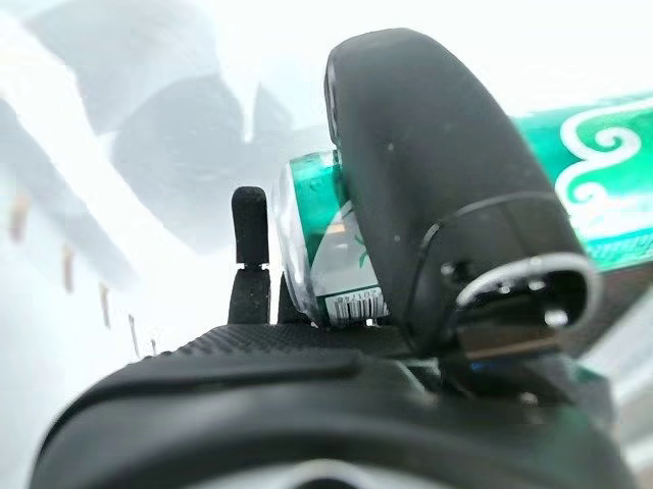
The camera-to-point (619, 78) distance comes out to 7 in.
